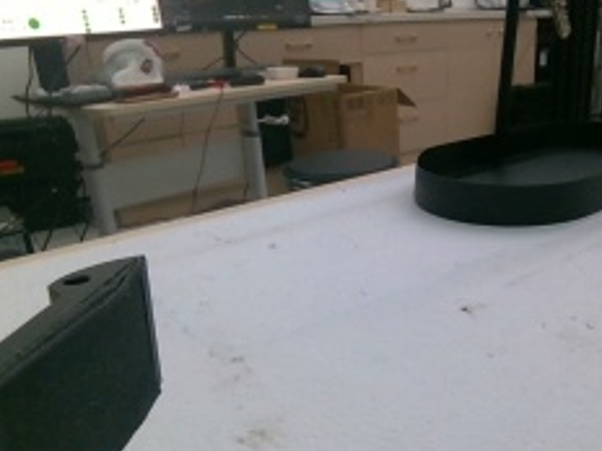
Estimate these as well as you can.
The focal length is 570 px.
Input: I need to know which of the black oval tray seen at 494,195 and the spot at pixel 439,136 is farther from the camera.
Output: The spot at pixel 439,136
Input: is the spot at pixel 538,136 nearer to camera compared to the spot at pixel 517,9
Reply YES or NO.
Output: NO
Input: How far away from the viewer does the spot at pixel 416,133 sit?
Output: 301.8 cm
